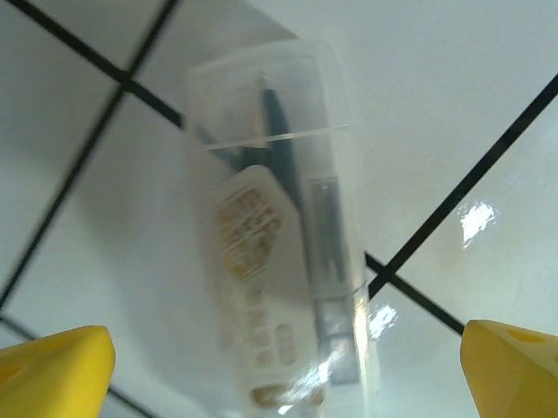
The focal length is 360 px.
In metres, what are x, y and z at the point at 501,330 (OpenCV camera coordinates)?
(0.051, 0.028, 0.081)

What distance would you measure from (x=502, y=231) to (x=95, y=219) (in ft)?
0.428

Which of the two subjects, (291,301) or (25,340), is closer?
(291,301)

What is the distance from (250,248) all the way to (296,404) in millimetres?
51

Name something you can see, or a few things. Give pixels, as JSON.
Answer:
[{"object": "clear plastic case", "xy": [277, 263]}]

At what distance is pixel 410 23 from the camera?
9.7 cm

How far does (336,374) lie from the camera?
0.345ft

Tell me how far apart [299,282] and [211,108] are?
5.7 centimetres

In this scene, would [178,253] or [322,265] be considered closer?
[322,265]

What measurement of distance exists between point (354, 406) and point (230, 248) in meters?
0.068

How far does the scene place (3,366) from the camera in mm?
71

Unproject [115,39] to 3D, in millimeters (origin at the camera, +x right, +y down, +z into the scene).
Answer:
(-49, -50, 104)

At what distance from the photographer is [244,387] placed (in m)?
0.107

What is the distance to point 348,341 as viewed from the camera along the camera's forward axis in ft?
0.332

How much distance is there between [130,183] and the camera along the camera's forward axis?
0.114 m

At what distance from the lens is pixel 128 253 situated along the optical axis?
0.119 meters

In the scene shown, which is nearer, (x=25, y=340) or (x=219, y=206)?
(x=219, y=206)

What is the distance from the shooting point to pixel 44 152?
0.373 feet
